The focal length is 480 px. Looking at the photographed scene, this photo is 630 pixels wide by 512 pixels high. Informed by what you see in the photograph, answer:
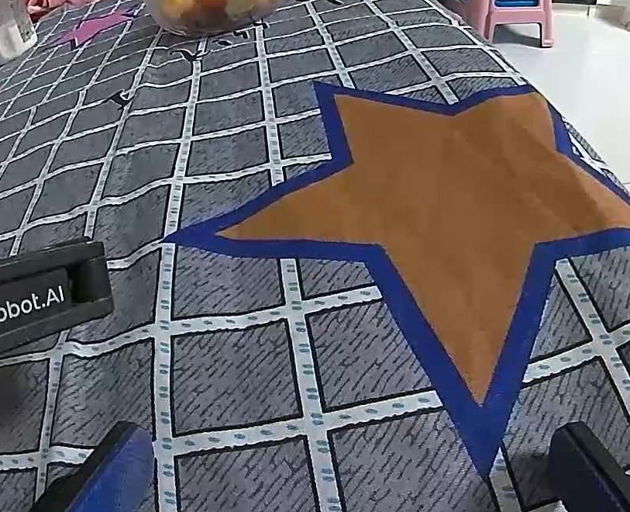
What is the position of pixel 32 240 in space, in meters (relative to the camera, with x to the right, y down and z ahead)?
(-0.129, -0.009, 0.191)

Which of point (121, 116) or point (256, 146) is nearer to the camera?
point (256, 146)

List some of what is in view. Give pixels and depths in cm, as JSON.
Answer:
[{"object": "brown star", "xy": [444, 209], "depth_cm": 16.5}]

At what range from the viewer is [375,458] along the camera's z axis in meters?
0.11

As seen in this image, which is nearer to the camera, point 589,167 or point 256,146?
point 589,167

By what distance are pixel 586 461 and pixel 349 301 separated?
8.4 cm

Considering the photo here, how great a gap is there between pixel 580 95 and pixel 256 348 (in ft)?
4.85

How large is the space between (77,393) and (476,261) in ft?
0.44

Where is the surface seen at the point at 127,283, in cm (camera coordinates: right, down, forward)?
(-6.8, 0.9, 16.5)

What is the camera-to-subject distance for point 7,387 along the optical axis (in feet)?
0.45

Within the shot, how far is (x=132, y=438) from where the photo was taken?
106 mm

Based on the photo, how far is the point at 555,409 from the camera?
109mm

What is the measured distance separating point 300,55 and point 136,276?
18.0 cm

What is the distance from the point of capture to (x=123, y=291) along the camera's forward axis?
16.2cm

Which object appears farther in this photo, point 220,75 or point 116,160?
point 220,75

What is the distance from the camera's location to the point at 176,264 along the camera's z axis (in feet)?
0.55

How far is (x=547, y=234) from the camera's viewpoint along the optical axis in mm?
146

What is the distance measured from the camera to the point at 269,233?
17.3 cm
